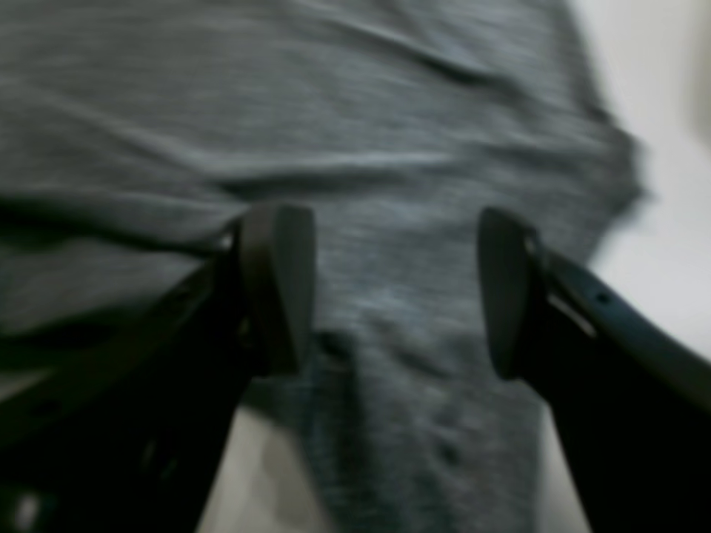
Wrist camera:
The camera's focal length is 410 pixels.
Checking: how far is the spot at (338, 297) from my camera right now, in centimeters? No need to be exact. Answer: 16
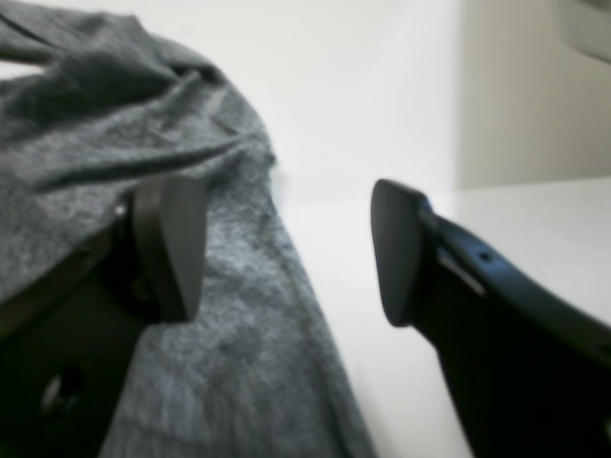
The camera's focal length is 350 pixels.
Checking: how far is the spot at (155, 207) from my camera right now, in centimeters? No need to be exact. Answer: 8
